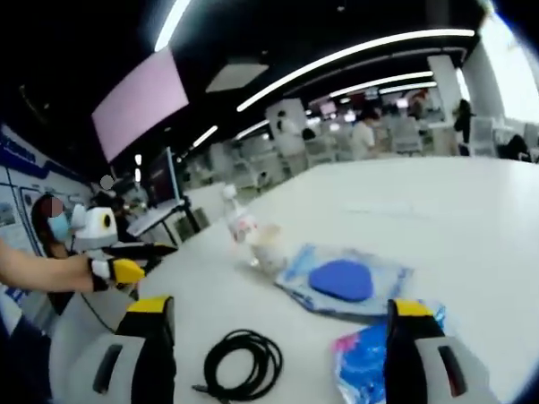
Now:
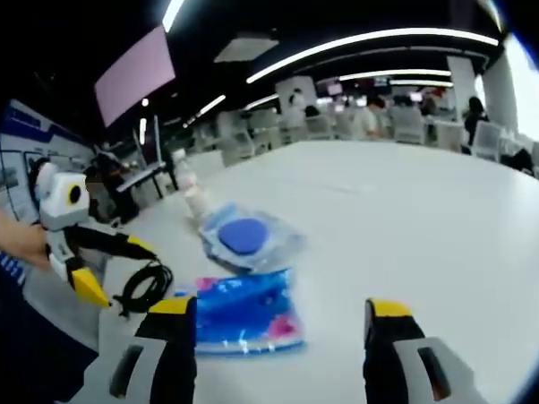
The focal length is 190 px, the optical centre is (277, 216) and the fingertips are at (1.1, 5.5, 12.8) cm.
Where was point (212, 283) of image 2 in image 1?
[354, 342]
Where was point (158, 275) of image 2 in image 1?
[252, 349]
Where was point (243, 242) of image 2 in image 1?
[352, 287]
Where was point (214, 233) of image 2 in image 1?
[303, 282]
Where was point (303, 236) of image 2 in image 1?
[412, 270]
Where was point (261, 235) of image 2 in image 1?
[367, 276]
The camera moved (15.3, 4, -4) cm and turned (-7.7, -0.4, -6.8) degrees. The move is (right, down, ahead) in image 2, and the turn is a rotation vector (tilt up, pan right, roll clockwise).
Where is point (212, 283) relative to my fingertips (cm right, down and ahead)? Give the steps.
Match in image 1: (354, 342)
Lens distortion: too large to triangulate
Depth by eye: about 22.3 cm
Right of the camera: about -8.4 cm
Down from the camera: about 8.6 cm
From the fingertips = (right, down, depth) - fingertips = (-8.4, 8.6, 22.3) - (1.1, 5.5, 12.8) = (-9.5, 3.1, 9.5) cm
Is that point where the fingertips would close? no
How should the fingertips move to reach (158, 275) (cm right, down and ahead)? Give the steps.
Match in image 1: (252, 349)
Lens distortion: too large to triangulate
Depth by eye: about 26.7 cm
Right of the camera: about -20.5 cm
Down from the camera: about 10.1 cm
From the fingertips = (right, down, depth) - fingertips = (-20.5, 10.1, 26.7) - (1.1, 5.5, 12.8) = (-21.6, 4.6, 13.9) cm
Is that point where the fingertips would close? no
